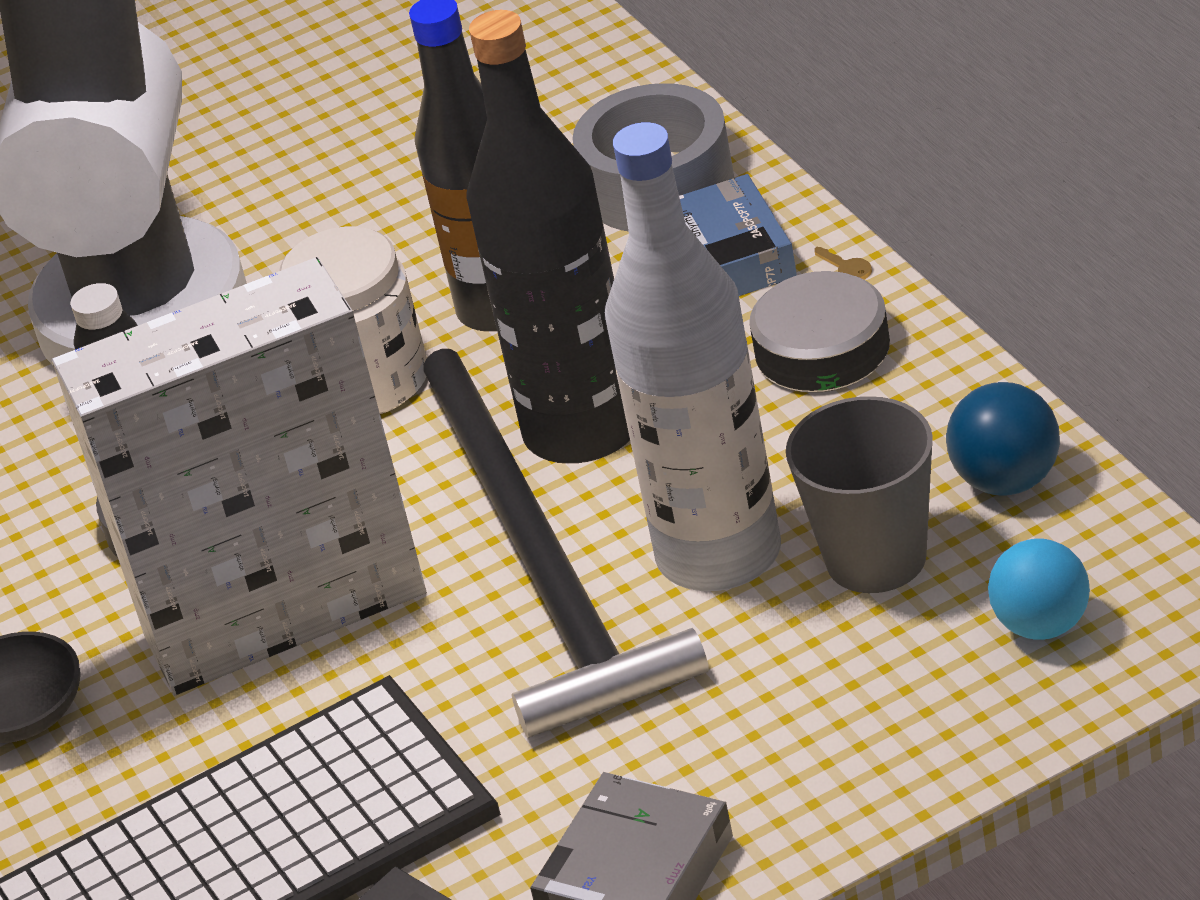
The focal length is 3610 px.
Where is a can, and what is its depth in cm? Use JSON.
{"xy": [819, 331], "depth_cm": 222.4}
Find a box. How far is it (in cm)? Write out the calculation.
Position in the image: (243, 473)
Edge pixels: (106, 523), (383, 430)
Span in pixels = sqrt((383 - 106)^2 + (523 - 430)^2) = 292 px
Real span ≈ 16.6 cm
Distance from the camera = focal length * real span / span in pixels = 3610 * 16.6 / 292 = 205.2 cm
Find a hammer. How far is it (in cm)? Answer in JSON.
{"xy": [555, 578], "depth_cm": 210.6}
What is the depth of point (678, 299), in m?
1.987
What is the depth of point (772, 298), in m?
2.257
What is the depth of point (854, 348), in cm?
221.4
